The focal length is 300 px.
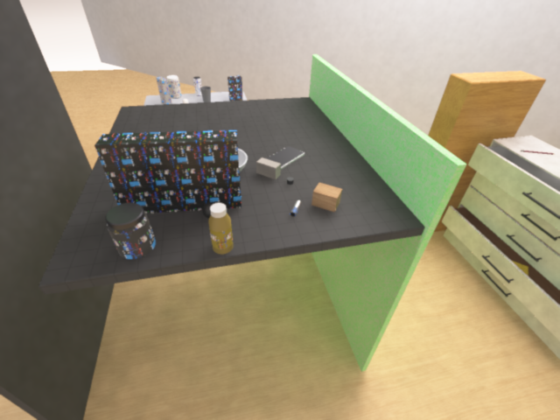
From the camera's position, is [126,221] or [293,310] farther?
[293,310]

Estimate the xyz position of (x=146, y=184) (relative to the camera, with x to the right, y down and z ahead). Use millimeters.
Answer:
(-302, -58, 679)

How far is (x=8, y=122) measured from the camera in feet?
2.819

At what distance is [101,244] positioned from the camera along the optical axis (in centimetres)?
64.7

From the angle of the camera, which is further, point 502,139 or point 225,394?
point 502,139

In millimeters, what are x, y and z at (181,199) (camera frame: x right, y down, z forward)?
(-236, -24, 718)

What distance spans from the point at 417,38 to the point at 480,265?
6.070 feet

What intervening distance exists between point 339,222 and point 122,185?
50.7 centimetres

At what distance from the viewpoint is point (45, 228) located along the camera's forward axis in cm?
97.8

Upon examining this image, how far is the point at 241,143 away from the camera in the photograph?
1031 millimetres

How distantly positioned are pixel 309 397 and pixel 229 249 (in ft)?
2.713

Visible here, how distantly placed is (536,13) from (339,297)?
2308 millimetres

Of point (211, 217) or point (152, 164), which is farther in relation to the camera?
point (152, 164)

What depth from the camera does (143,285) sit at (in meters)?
1.501

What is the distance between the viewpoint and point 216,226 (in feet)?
1.927

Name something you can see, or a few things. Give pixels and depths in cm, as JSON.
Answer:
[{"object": "phone", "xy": [286, 156], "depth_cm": 95.3}, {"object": "block", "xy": [326, 197], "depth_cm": 74.0}, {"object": "jar", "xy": [130, 230], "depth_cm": 56.9}]

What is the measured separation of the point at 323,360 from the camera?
1.244 metres

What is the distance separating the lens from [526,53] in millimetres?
2116
